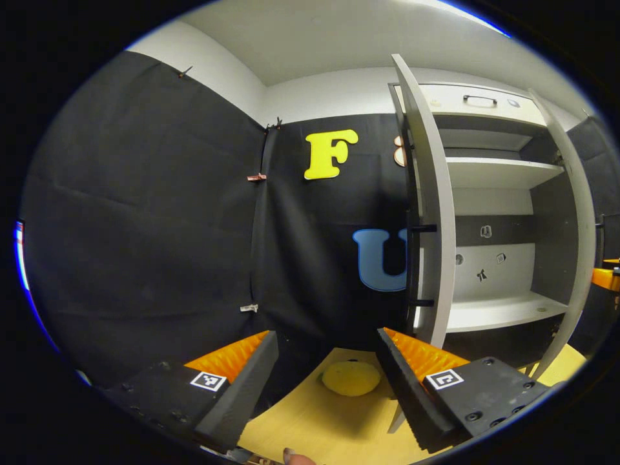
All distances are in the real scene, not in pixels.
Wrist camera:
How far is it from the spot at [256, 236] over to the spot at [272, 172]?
Approx. 15.6 inches
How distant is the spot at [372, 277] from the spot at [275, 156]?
Approx. 34.9 inches
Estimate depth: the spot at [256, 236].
Approx. 39.1 inches
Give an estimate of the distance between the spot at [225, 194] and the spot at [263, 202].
Approx. 9.7 inches
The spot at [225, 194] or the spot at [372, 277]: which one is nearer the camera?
The spot at [225, 194]
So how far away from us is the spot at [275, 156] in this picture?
Approx. 42.1 inches
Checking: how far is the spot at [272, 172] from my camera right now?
Approx. 41.7 inches
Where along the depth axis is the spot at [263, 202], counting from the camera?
Approx. 40.5 inches
